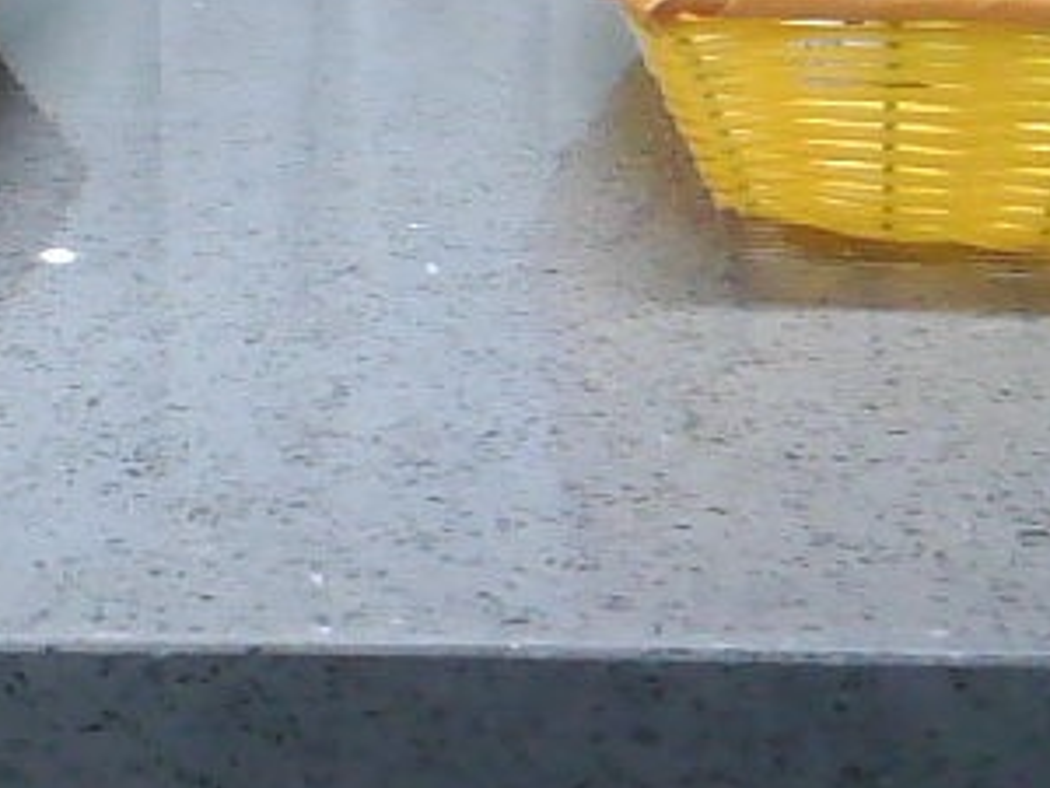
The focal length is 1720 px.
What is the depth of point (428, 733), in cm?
25.6
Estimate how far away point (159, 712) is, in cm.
25.6
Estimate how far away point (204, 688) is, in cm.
25.5
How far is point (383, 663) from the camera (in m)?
0.252
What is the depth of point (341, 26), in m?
0.891
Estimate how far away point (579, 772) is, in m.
0.258
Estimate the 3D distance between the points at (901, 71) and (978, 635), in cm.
13.5
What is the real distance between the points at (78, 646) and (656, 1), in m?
0.167
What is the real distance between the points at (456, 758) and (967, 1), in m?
0.177
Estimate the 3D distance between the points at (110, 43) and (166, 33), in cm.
3.1
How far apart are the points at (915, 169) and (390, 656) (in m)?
0.176
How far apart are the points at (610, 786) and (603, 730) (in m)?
0.010
